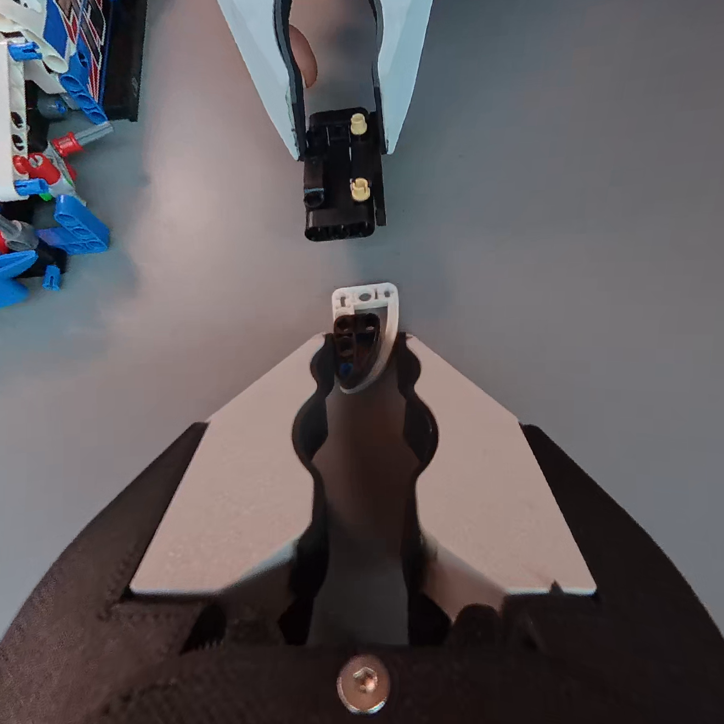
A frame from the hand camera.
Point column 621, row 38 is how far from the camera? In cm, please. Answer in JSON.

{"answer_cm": 19.4}

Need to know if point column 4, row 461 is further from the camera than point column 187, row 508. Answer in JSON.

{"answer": true}

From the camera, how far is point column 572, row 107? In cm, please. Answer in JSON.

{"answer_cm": 18.5}

